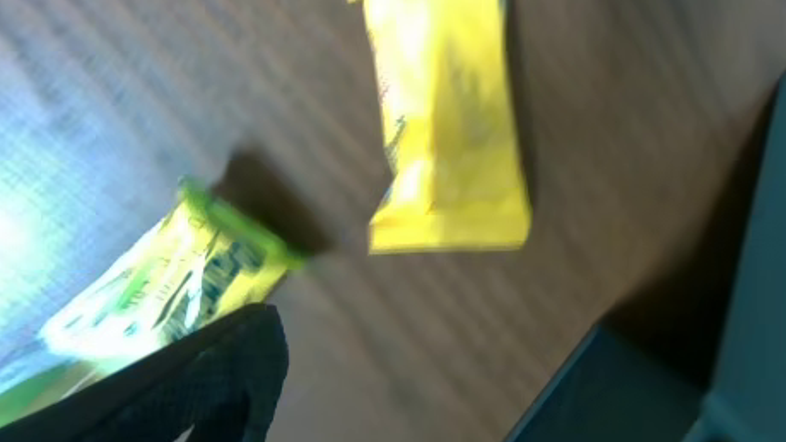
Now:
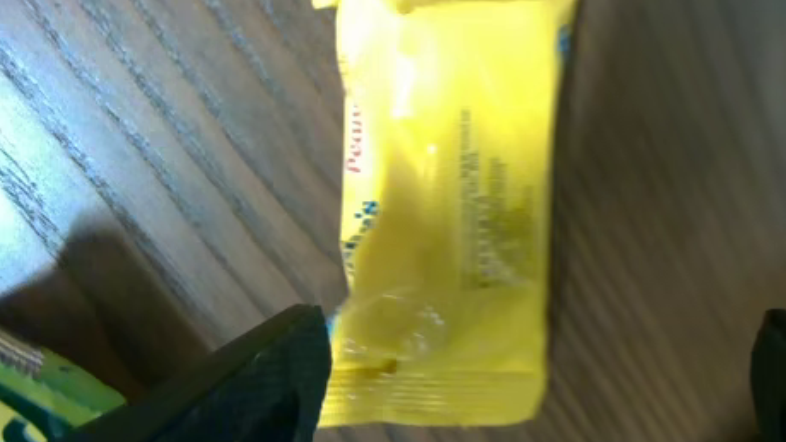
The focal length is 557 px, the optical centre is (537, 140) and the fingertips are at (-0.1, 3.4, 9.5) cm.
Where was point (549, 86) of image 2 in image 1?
[497, 25]
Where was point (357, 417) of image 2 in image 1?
[413, 244]
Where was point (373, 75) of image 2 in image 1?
[391, 35]
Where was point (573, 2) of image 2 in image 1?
out of view
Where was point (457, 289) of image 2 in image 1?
[460, 153]
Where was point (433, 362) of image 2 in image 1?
[453, 201]
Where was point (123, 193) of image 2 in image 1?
[256, 129]
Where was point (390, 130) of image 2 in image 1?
[405, 66]
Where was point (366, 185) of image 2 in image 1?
[396, 102]
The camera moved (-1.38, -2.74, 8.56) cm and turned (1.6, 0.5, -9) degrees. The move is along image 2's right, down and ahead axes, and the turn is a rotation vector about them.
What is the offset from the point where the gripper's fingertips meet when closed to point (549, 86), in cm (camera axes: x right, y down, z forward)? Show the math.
Match in image 1: (497, 25)
Lens distortion: small
Without the rotation = (497, 25) rotated by (-1.6, -0.5, 9) degrees = (510, 36)
Shift in y = 36 - 86 = -50 px
Pixels from centre = 36 - 140 = -104 px
Depth = (focal length * move down - pixels from centre * move ahead) / shift = (557 * (-2.74) - (-104) * 8.56) / (-50) = (-1526.18 - (-890.24)) / (-50) = -635.94 / (-50) = 12.7 cm
Right of the camera = (x - centre x) * depth / focal length = (549 - 537) * 12.7 / 557 = 0.3 cm
Down from the camera = (y - centre y) * depth / focal length = (86 - 140) * 12.7 / 557 = -1.2 cm
Offset = (right, down, depth) - fingertips = (0.3, -1.2, 12.7) - (-0.1, 3.4, 9.5) = (0.4, -4.6, 3.2) cm
Between the fingers? no
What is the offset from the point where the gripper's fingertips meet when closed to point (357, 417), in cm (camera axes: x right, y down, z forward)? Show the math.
Match in image 1: (413, 244)
Lens distortion: small
Without the rotation = (413, 244) rotated by (-1.6, -0.5, 9) degrees = (391, 239)
Shift in y = 239 - 417 = -178 px
Pixels from centre = 239 - 140 = 99 px
Depth = (focal length * move down - pixels from centre * move ahead) / shift = (557 * (-2.74) - 99 * 8.56) / (-178) = (-1526.18 - 847.44) / (-178) = -2373.62 / (-178) = 13.3 cm
Right of the camera = (x - centre x) * depth / focal length = (357 - 537) * 13.3 / 557 = -4.3 cm
Down from the camera = (y - centre y) * depth / focal length = (417 - 140) * 13.3 / 557 = 6.6 cm
Offset = (right, down, depth) - fingertips = (-4.3, 6.6, 13.3) - (-0.1, 3.4, 9.5) = (-4.2, 3.2, 3.8) cm
Between the fingers? no
